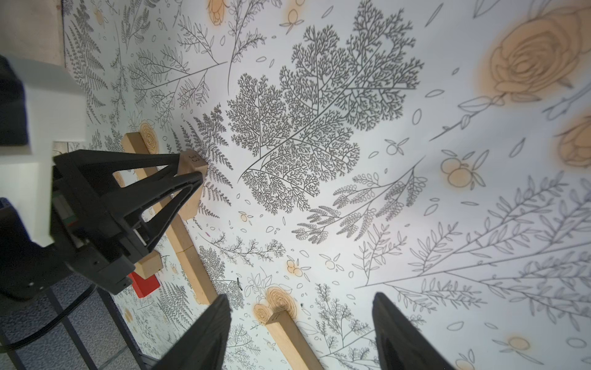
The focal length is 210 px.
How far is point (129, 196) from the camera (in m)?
0.155
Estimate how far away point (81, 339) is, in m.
0.577
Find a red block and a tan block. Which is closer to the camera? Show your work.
Red block: at (144, 287), depth ≈ 36.7 cm
Tan block: at (290, 341), depth ≈ 20.6 cm
Depths: 20.6 < 36.7
Answer: tan block
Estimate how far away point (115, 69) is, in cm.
24.8
